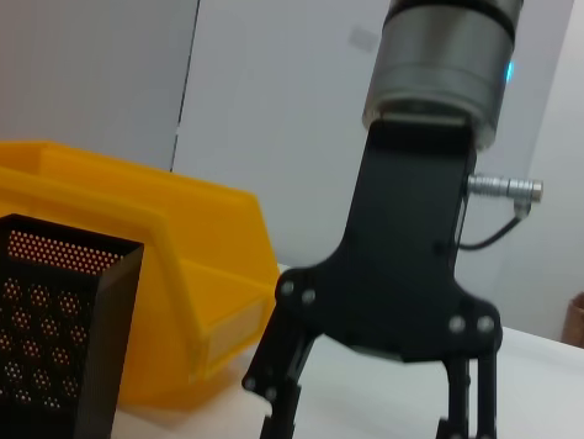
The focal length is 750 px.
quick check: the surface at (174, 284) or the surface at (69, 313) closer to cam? the surface at (69, 313)
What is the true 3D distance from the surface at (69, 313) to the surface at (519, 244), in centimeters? ~288.3 cm
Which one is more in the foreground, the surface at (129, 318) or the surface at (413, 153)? the surface at (413, 153)
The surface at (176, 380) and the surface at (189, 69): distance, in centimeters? ~56.8 cm
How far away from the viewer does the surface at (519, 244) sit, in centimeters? ~302.4 cm
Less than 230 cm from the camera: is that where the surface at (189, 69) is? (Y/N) Y
